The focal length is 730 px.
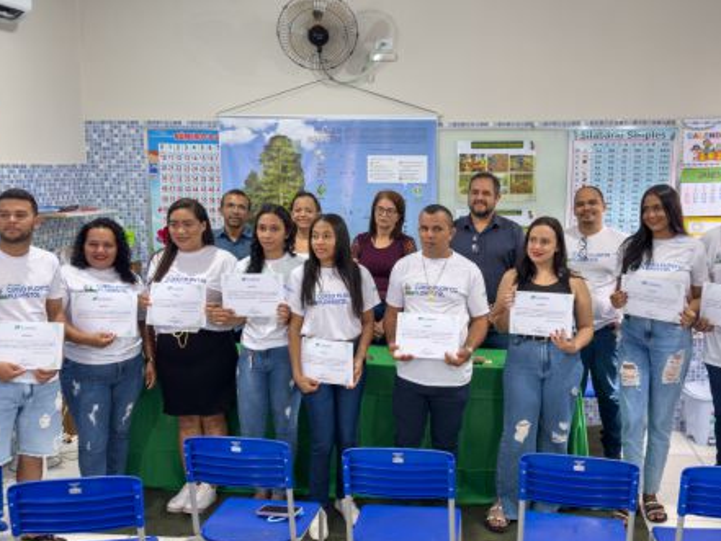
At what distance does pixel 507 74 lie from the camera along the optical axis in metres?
5.24

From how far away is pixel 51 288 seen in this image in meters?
3.43

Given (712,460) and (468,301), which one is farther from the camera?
(712,460)

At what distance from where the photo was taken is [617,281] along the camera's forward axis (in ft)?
12.4

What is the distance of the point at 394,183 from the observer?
544 cm

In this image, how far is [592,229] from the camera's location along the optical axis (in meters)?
3.92

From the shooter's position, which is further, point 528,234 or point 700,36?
point 700,36

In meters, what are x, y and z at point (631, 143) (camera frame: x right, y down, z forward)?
(1.98, -0.93, 5.16)

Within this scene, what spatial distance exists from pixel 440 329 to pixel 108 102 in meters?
3.67

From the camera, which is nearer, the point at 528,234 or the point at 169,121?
the point at 528,234

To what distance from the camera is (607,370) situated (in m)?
4.08

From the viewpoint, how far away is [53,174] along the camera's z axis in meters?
5.26

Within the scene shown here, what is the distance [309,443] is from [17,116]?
294 centimetres

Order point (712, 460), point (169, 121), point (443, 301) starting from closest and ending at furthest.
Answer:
point (443, 301) < point (712, 460) < point (169, 121)

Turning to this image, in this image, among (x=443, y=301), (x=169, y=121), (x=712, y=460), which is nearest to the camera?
(x=443, y=301)

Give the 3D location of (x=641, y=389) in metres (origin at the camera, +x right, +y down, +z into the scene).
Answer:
(1.43, 0.61, 3.62)

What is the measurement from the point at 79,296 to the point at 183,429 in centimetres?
93

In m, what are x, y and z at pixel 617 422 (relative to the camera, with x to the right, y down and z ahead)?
(1.51, 0.89, 4.18)

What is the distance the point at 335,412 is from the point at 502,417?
3.07 ft

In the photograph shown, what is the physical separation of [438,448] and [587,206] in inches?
59.6

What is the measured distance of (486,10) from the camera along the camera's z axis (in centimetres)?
521

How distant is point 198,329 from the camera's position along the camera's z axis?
3.67m

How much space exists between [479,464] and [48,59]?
404 centimetres
